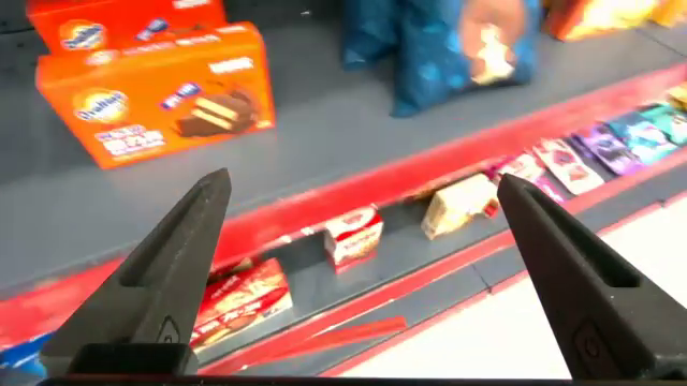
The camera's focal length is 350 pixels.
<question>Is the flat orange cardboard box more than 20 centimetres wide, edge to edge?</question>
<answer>no</answer>
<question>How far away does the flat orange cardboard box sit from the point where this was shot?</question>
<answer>~31.5 centimetres</answer>
